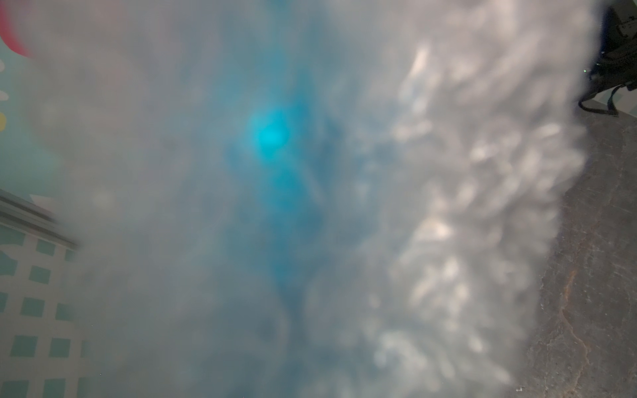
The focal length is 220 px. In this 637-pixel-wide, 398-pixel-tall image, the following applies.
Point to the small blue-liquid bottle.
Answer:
[275, 172]

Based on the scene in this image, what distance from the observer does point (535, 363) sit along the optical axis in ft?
0.982

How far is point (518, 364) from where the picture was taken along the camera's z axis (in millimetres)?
302

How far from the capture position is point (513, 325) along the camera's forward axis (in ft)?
1.063

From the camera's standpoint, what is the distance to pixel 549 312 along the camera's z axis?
0.326 meters

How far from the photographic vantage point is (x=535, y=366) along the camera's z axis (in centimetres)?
29.8

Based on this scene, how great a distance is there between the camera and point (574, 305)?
1.069 ft

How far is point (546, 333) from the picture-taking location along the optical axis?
31.4 centimetres
